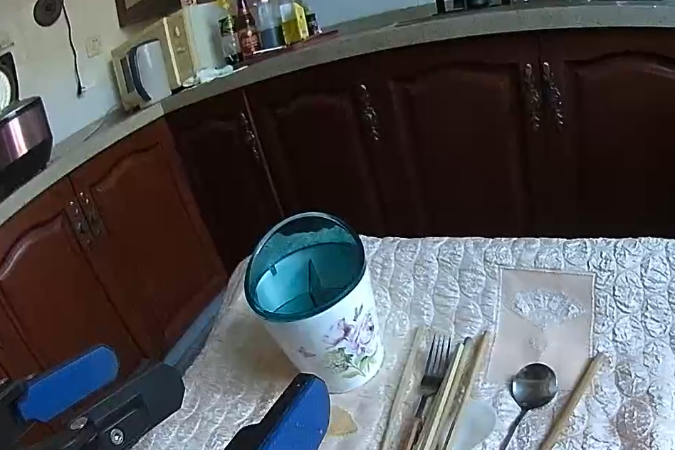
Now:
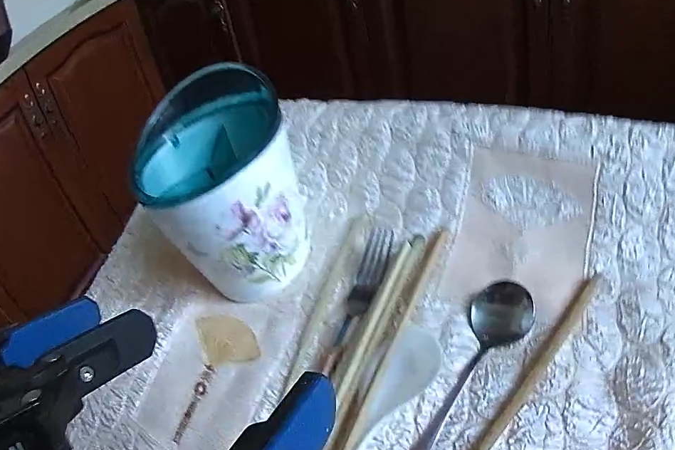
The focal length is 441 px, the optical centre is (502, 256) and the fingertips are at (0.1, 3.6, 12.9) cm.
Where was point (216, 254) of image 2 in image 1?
[322, 356]
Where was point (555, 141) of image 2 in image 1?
[561, 260]
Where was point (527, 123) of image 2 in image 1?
[539, 249]
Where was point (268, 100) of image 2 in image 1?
[351, 243]
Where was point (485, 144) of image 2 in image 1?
[510, 267]
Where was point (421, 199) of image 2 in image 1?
[466, 312]
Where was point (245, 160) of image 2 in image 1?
[347, 288]
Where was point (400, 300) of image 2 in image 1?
[461, 384]
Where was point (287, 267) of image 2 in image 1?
[370, 365]
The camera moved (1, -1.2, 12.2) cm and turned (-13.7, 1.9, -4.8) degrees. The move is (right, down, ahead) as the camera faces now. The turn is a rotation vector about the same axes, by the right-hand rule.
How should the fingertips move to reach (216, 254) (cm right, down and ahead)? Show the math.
In image 1: (322, 356)
Lens distortion: too large to triangulate
Depth ≈ 24.0 cm
Right of the camera ≈ -18.4 cm
Down from the camera ≈ -0.1 cm
From the fingertips = (right, down, depth) − fingertips = (-18.4, -0.1, 24.0) − (0.1, 3.6, 12.9) = (-18.5, -3.7, 11.1) cm
Would closing now pinch that exact spot? no
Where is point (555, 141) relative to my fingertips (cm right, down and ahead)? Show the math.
In image 1: (561, 260)
Lens distortion: too large to triangulate
Depth ≈ 32.4 cm
Right of the camera ≈ 4.0 cm
Down from the camera ≈ -8.7 cm
From the fingertips = (right, down, depth) − fingertips = (4.0, -8.7, 32.4) − (0.1, 3.6, 12.9) = (3.9, -12.3, 19.5) cm
Would closing now pinch that exact spot? no
